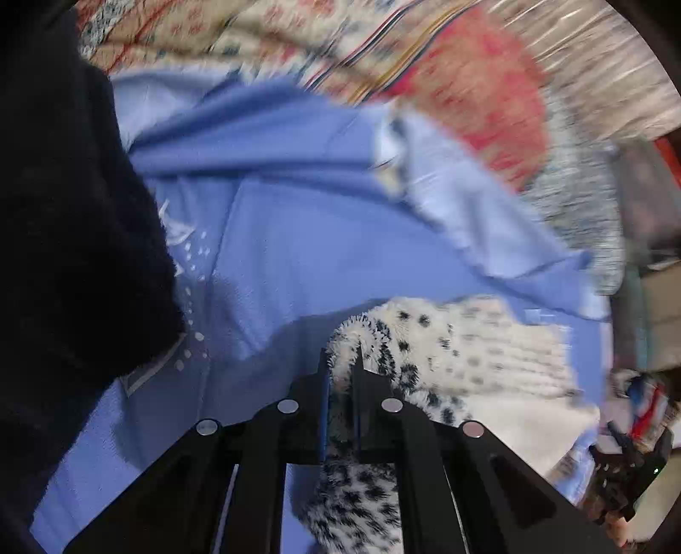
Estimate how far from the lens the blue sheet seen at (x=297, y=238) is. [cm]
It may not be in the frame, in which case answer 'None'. 19.1 centimetres
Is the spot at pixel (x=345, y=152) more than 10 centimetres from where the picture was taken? yes
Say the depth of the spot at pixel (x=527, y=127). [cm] 22.3 centimetres
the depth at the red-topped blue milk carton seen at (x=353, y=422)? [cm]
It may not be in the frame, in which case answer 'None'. None
